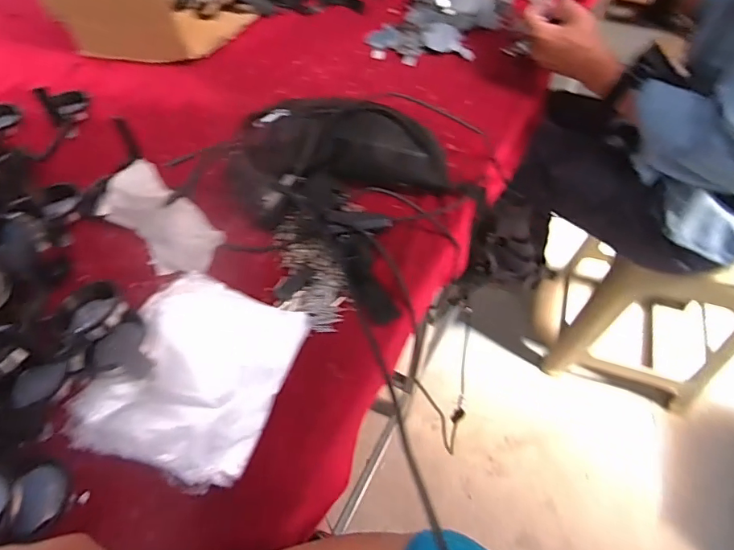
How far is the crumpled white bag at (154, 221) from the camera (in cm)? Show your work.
Opposite edges: (110, 177), (208, 270)
True span ≈ 16.3 cm
Span in pixels = √((208 − 110)² + (270 − 177)²) = 135 px
Focal length ≈ 470 px
Distance from the camera = focal length × true span / span in pixels = 470 × 16.3 / 135 = 56.7 cm
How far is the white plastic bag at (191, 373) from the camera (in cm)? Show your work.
Opposite edges: (227, 285), (143, 464)
True span ≈ 19.9 cm
Span in pixels = √((227 − 143)² + (464 − 285)²) = 198 px
Distance from the camera = focal length × true span / span in pixels = 470 × 19.9 / 198 = 47.2 cm
